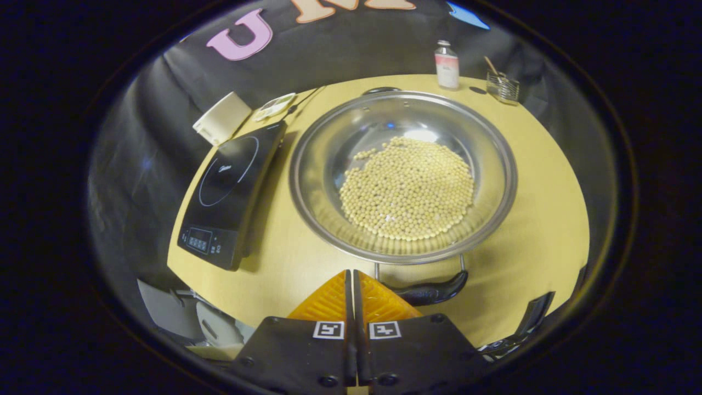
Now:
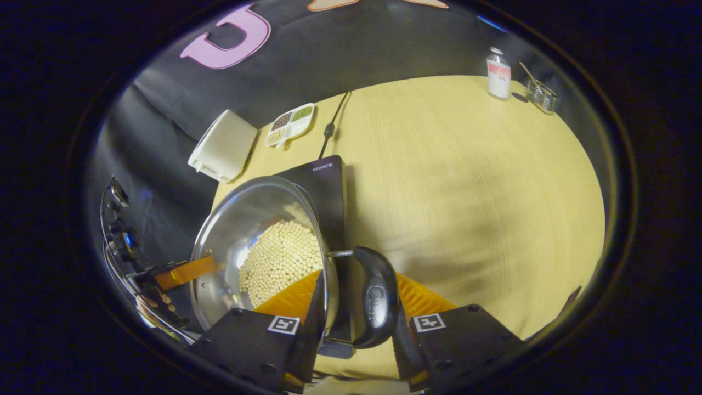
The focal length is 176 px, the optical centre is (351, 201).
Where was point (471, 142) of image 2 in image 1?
hidden
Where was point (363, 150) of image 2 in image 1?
[309, 123]
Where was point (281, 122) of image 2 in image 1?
[268, 105]
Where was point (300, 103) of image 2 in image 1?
[287, 93]
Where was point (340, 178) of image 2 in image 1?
[280, 134]
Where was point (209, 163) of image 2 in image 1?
[208, 127]
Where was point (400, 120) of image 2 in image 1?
hidden
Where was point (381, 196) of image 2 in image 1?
hidden
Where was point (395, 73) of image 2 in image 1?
[364, 71]
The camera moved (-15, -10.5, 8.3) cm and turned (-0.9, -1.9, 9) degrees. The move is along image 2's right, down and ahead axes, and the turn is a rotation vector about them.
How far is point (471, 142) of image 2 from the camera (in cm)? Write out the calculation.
Same point in image 1: hidden, so can't triangulate
Estimated depth: about 24.3 cm
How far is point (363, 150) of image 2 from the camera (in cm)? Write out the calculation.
Same point in image 1: (309, 123)
Lens distortion: too large to triangulate
Estimated depth: about 31.7 cm
